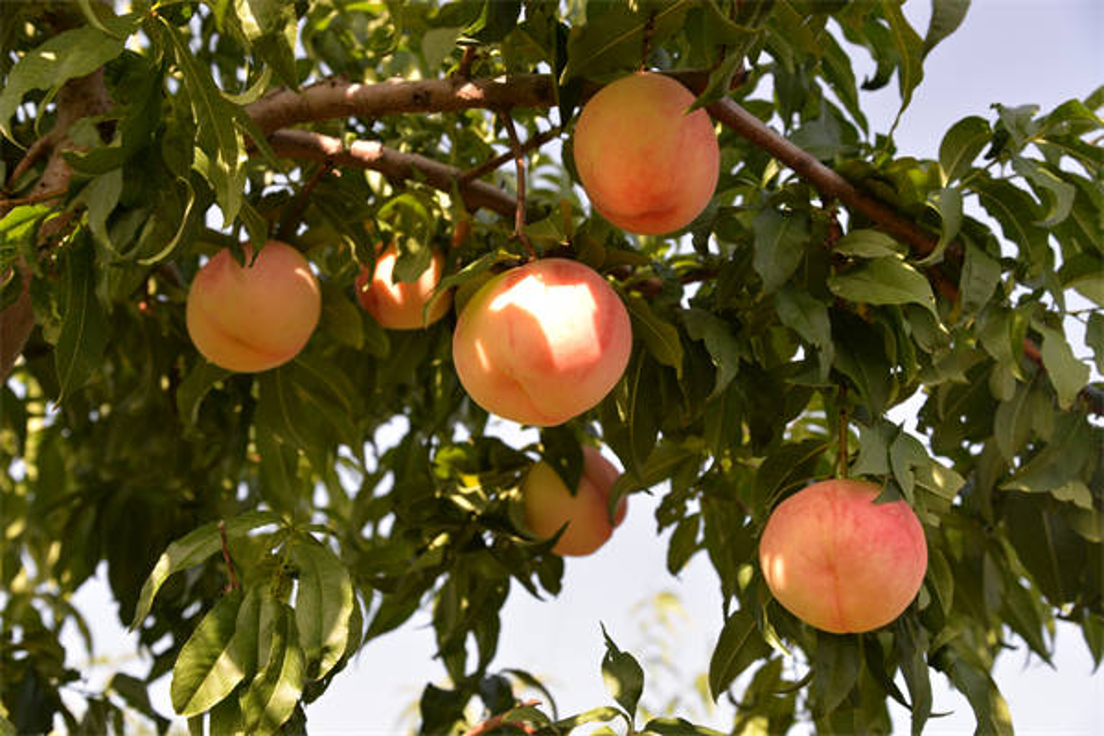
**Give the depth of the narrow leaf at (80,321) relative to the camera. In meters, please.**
That's 0.837m.

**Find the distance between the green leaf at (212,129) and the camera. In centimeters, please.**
Approximately 79.5cm.

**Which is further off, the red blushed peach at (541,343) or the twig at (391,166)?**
Looks like the twig.

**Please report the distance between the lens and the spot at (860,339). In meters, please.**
Roughly 0.889m from the viewpoint.

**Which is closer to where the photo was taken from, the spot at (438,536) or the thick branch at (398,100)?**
It's the thick branch at (398,100).

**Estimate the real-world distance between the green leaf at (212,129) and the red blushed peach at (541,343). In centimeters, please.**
About 16.8cm apart.

